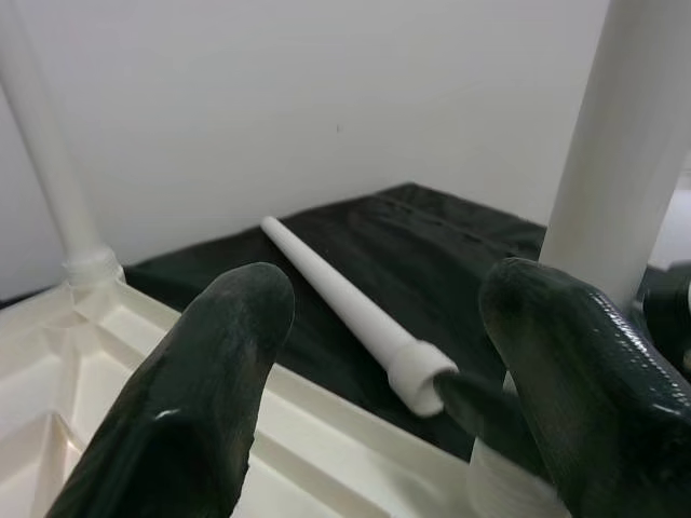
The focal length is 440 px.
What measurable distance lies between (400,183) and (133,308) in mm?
491

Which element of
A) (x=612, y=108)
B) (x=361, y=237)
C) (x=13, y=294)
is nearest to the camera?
(x=612, y=108)

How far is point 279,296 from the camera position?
0.089 m

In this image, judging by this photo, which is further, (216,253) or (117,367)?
(216,253)

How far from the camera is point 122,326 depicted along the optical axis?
36.6 cm

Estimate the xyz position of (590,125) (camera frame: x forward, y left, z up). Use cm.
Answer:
(13.5, -7.3, 4.0)

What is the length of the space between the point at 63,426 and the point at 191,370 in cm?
30.2

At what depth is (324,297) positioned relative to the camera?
1.371 ft

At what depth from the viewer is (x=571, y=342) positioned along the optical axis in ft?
0.220

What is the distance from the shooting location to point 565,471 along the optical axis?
0.223 feet

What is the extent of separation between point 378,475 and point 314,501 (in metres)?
0.040

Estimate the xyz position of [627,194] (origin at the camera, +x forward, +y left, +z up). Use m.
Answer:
(0.131, -0.082, 0.018)

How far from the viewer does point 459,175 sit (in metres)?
0.834

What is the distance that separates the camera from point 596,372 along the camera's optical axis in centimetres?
6.2

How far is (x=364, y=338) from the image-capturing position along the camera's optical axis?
1.150 ft

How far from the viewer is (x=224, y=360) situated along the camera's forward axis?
0.064 m

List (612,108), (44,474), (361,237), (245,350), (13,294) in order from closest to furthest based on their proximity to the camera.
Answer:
(245,350)
(612,108)
(44,474)
(13,294)
(361,237)

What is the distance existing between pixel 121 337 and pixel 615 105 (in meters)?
0.359

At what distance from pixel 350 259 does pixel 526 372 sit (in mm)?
451

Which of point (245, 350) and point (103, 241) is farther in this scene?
point (103, 241)

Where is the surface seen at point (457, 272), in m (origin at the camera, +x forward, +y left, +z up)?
(0.495, -0.117, -0.020)

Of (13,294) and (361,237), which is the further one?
(361,237)
